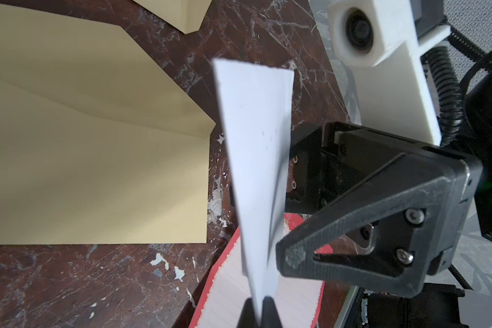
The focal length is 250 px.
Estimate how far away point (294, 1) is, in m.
0.510
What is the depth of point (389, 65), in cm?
12.8
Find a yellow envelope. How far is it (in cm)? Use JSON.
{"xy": [63, 138], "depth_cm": 18.1}
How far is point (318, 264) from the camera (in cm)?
10.7
